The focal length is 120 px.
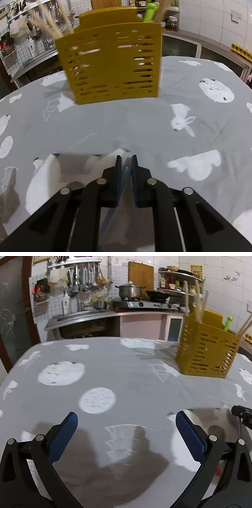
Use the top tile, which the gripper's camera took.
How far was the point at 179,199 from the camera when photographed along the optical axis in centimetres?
6.1

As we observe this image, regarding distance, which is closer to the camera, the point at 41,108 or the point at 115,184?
the point at 115,184

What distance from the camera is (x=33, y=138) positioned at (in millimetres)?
169

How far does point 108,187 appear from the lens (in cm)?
7.4

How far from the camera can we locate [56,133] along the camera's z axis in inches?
6.75

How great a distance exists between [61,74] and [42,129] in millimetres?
207

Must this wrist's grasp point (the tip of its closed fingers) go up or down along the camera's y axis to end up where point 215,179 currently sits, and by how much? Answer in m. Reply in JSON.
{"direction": "down", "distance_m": 0.029}

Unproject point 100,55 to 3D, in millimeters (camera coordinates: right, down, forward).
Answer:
(-36, -99, 144)

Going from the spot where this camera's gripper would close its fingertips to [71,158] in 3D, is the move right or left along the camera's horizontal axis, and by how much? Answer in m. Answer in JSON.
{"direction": "left", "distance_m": 0.073}

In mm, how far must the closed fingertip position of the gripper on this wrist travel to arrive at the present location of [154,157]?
34

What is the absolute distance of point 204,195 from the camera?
9.9 centimetres

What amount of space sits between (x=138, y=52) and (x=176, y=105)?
0.11 metres

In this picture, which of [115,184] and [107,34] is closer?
[115,184]

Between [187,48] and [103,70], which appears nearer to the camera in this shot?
[103,70]

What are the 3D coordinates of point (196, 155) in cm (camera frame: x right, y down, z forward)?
(9.1, 3.9, 13.2)

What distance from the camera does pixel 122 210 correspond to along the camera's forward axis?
10.2 cm

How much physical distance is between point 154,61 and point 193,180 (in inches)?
6.69

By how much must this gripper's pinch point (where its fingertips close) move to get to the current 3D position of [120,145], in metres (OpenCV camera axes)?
(-0.009, -0.014, 0.024)

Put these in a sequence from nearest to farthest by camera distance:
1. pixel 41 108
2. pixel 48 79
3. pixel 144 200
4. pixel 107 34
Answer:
pixel 144 200, pixel 107 34, pixel 41 108, pixel 48 79

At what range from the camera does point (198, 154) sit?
0.436ft

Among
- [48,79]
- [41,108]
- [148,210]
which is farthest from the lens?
[48,79]

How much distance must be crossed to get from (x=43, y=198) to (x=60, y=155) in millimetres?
68

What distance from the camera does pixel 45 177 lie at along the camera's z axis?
12.6 centimetres

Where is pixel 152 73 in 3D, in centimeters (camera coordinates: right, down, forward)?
(4.2, -8.4, 17.3)

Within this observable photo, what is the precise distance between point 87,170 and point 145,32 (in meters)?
0.19

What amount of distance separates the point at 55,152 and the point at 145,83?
177 mm

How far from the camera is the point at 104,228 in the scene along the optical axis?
0.09 meters
